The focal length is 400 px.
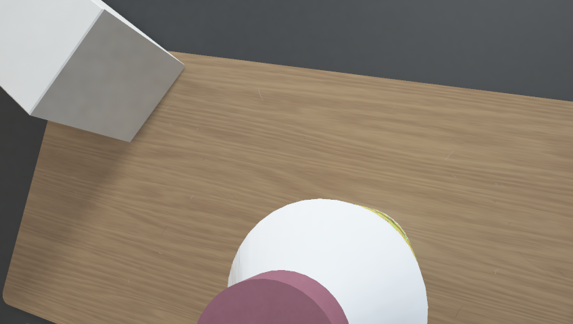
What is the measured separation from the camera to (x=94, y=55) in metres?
0.234

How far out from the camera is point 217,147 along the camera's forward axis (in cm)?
28.9

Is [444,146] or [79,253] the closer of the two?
[444,146]

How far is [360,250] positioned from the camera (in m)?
0.110

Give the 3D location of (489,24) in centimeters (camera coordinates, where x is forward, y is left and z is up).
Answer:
(25.2, -12.6, 8.6)

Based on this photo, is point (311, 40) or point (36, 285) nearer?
point (311, 40)

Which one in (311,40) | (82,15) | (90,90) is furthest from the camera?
(311,40)

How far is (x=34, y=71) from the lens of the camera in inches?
8.93

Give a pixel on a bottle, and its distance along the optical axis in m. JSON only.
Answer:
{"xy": [329, 257], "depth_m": 0.103}

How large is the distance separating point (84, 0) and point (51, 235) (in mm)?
189

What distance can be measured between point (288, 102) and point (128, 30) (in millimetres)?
109

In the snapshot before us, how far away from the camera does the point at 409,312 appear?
0.112 metres

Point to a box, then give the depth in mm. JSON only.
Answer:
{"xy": [82, 65], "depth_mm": 231}

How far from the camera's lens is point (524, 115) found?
0.781 feet

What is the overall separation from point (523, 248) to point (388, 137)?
0.099m

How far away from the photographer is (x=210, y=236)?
0.282 meters

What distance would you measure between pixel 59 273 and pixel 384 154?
259 millimetres

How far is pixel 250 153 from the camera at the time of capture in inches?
11.08

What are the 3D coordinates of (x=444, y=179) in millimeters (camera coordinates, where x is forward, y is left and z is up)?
(245, -96, -10)
